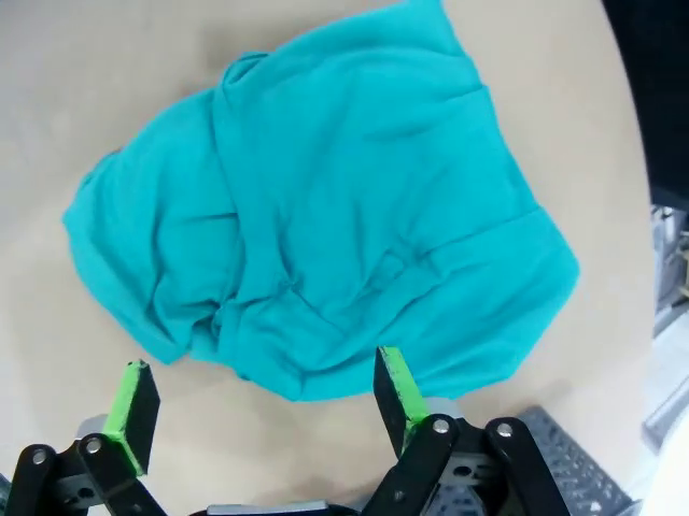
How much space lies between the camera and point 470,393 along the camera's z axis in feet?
0.85

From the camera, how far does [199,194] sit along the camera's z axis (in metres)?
0.16

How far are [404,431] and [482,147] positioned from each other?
0.13 m

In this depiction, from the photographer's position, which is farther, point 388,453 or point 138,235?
point 388,453

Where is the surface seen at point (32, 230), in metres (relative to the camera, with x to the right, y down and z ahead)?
(-0.170, -0.020, 0.164)

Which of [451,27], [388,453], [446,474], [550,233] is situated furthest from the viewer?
[388,453]

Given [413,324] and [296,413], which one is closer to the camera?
[413,324]

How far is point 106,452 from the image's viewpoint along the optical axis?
80 mm

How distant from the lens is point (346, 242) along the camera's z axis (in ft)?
0.58

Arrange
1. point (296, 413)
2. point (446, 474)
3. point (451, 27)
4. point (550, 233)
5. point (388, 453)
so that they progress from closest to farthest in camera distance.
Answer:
point (446, 474) < point (451, 27) < point (550, 233) < point (296, 413) < point (388, 453)

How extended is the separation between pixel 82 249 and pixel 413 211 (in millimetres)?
153

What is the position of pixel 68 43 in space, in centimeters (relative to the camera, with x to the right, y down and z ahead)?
(-13.8, -11.2, 13.7)

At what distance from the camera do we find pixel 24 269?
0.558ft

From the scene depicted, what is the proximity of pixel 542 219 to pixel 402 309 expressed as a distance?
86 millimetres

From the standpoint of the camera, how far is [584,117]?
200 millimetres

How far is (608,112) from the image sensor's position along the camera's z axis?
0.20 meters

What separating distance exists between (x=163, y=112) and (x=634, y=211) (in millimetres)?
307

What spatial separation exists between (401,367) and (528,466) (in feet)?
0.18

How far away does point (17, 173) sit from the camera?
0.500ft

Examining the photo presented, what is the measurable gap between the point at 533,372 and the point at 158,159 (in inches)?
10.99

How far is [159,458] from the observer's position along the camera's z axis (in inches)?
9.14

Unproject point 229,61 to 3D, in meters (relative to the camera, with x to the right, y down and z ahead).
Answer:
(-0.053, -0.095, 0.159)

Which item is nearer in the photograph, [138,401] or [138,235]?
[138,401]
